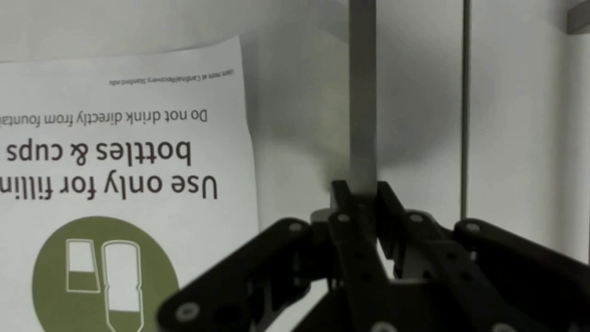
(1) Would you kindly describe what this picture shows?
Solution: A black robotic gripper is at a vertical metal bar on a pale surface, with an upside-down printed sign with a green circle on the left.
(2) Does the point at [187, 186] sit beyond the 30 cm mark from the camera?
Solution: Nope
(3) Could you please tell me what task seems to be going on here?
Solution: Gripping a handle to open something
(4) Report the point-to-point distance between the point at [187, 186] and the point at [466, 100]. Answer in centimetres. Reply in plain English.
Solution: ~16.3 cm
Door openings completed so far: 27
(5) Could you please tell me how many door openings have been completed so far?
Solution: 27 door openings
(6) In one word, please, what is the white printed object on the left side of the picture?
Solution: Sign
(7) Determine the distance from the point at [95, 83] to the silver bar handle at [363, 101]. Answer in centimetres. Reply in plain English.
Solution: 15.9 cm or so.
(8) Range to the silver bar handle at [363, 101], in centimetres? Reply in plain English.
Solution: Around 15.1 cm.
